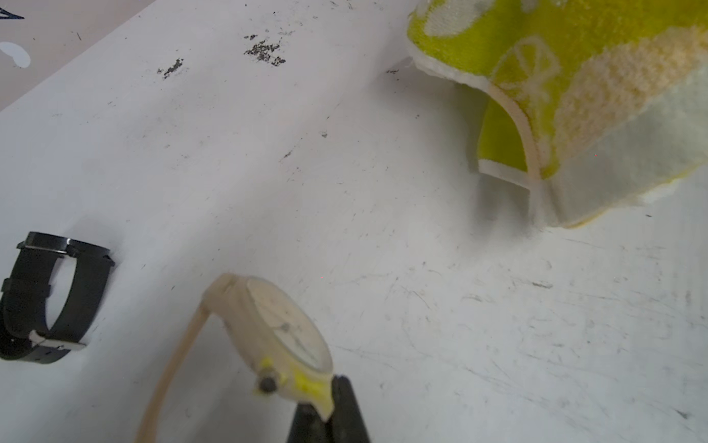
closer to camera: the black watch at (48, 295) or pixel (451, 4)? Pixel (451, 4).
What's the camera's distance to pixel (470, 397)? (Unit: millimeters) 152 mm.
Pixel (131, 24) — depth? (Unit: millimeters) 369 mm.
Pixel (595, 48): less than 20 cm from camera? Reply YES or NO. YES.
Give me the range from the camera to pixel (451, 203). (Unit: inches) 7.9 in.
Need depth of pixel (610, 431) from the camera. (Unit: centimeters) 14.3 cm.
